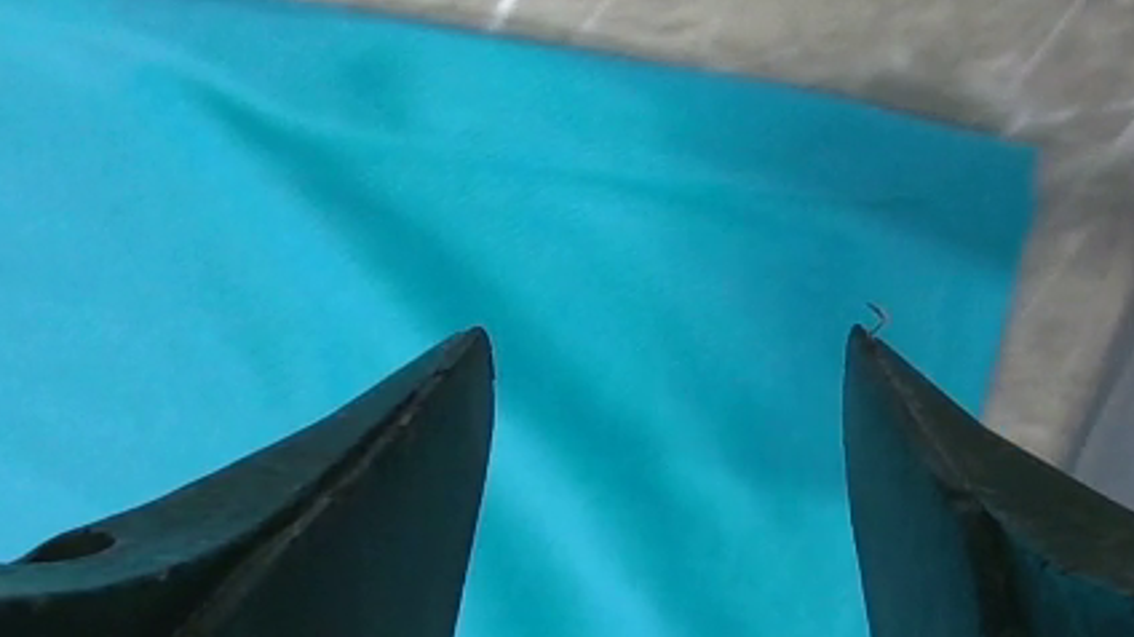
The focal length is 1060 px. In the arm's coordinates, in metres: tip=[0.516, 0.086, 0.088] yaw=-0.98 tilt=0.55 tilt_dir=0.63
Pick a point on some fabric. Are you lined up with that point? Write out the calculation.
Fabric: at (153, 212)
Where the gripper would land: (686, 206)
Offset right in the image ~ -0.111 m
Offset up in the image ~ -0.002 m
Image right, in the arm's axes = (cos(yaw), sin(yaw)) = (cos(-0.98), sin(-0.98)) = (0.557, -0.830)
Image up, in the arm's axes = (-sin(yaw), cos(yaw)) = (0.830, 0.557)
Move = offset right * image right + offset up * image up = -0.111 * (0.557, -0.830) + (-0.002) * (0.830, 0.557) = (-0.063, 0.091) m
New position = tip + move = (0.516, 0.086) + (-0.063, 0.091) = (0.453, 0.177) m
Length of the move = sqrt((-0.063)**2 + 0.091**2) = 0.111 m
Lined up (within 0.02 m)? 0.111 >= 0.02, so no
